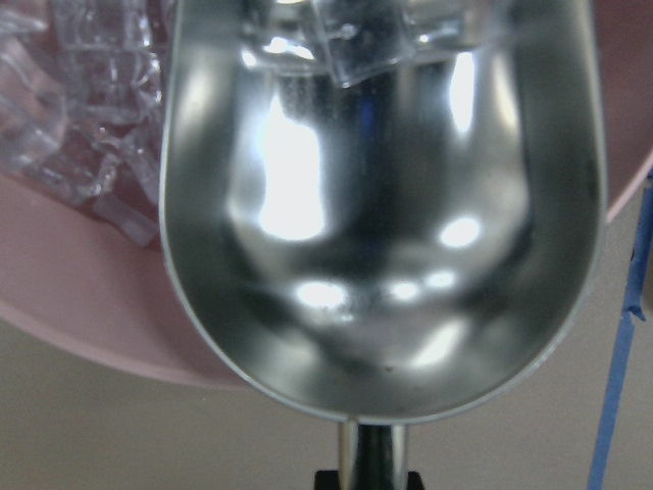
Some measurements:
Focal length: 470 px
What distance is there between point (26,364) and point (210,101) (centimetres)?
Looks like 16.7cm.

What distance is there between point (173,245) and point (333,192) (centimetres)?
Looks like 4.3cm.

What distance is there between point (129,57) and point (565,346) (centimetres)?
Looks like 24.2cm.

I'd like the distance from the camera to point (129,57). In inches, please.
5.0in or so.

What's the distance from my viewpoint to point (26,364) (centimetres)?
I'd estimate 21.1cm.

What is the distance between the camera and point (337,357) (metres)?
Somewhere near 0.114m.

